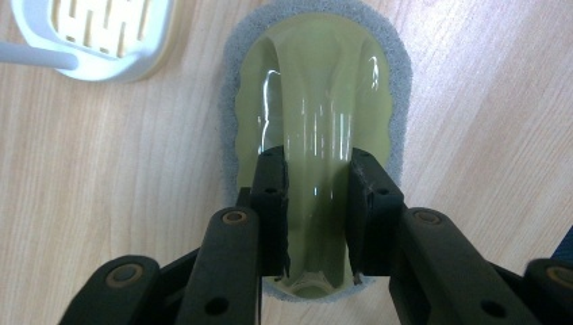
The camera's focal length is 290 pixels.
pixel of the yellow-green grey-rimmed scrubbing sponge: (318,102)
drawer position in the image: Not in the image.
